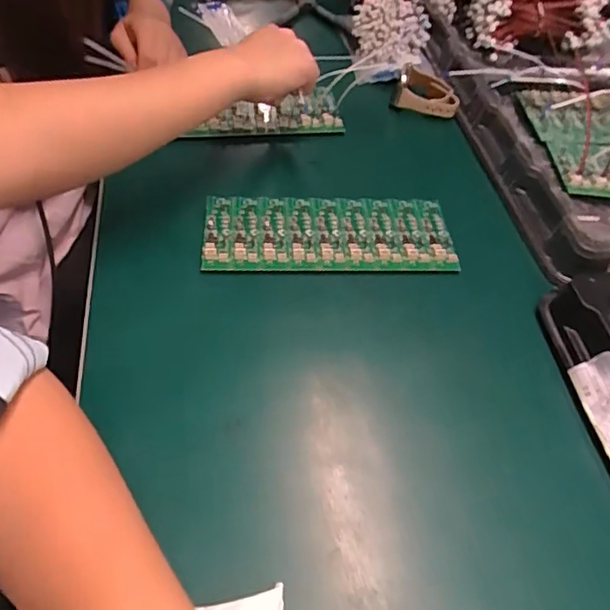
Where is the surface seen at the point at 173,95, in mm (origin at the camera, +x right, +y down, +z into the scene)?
(-86, -137, 358)

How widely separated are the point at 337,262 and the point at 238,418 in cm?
14.3

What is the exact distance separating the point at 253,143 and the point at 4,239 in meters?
0.254

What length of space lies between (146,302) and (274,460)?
0.562 feet

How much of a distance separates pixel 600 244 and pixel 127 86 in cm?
35.3

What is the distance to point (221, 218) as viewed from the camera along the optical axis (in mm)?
433

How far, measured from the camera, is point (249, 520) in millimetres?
298

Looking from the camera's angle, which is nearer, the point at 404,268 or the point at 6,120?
the point at 6,120

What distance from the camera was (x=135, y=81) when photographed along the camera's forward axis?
356 millimetres

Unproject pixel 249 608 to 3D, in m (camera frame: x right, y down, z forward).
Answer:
(-0.026, 0.141, 0.253)

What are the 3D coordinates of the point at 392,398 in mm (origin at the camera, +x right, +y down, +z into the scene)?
(58, 61, 361)

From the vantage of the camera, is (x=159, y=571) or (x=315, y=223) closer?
(x=159, y=571)

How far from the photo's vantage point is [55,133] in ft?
1.082

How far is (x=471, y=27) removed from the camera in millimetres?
675

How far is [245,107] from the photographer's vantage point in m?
0.531

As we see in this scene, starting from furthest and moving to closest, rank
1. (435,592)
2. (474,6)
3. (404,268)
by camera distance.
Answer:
(474,6) → (404,268) → (435,592)

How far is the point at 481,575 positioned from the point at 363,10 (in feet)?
1.928

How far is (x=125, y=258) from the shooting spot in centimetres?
44.0

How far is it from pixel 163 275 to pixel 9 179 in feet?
0.419

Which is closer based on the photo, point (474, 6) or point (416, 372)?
point (416, 372)

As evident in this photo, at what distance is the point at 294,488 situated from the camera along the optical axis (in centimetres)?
30.9

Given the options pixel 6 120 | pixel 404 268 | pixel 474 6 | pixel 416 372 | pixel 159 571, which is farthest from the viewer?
pixel 474 6

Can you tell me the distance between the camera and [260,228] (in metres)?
0.428
